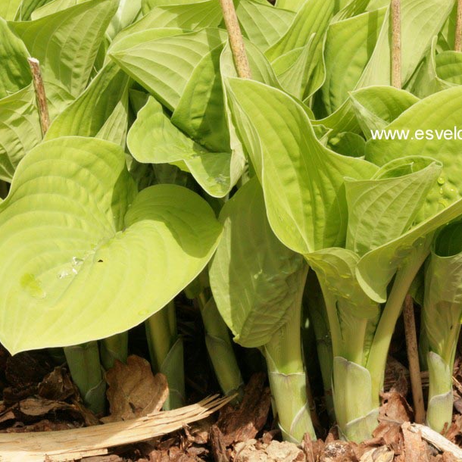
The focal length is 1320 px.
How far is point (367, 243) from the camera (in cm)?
91.4
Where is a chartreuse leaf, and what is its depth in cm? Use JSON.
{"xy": [84, 246], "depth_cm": 96.0}
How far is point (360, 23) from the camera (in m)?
1.030
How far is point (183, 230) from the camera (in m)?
0.980
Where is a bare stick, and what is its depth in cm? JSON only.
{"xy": [413, 360], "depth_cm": 104.6}
